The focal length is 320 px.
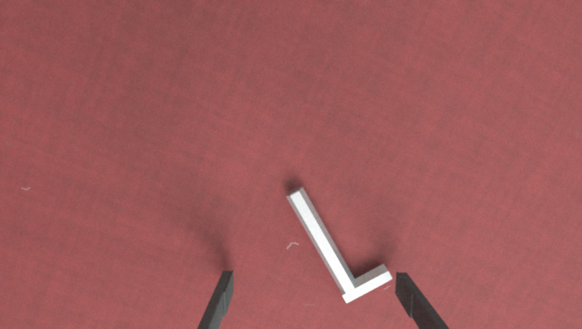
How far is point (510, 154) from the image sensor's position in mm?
125

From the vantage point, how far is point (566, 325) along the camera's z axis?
0.140m

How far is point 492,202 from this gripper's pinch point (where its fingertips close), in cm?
7.9

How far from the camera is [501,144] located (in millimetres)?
124

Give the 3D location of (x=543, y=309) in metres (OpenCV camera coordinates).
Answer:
(0.110, 0.063, 0.138)

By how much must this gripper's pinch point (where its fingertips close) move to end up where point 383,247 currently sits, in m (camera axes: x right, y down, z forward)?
(0.028, -0.012, 0.006)

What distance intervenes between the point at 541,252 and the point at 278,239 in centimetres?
11.1

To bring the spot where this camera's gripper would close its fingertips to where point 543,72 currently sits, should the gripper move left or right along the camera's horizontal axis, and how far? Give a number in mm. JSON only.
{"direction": "right", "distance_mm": 87}

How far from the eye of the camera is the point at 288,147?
120 millimetres

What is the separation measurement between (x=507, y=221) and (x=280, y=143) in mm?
99

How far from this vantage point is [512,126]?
4.85 inches

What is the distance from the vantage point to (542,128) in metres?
0.124

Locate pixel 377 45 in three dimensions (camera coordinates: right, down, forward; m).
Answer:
(0.032, -0.044, 0.116)

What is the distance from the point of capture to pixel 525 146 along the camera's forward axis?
0.125 metres

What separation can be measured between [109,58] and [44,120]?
1.30 inches

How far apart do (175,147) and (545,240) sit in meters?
0.156

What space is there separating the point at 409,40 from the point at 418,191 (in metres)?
0.058

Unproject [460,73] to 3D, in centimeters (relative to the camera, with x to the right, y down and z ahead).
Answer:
(6.4, -3.4, 11.9)

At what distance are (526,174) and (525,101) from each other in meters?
0.029

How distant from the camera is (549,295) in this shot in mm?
137

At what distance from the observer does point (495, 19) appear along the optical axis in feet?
0.381
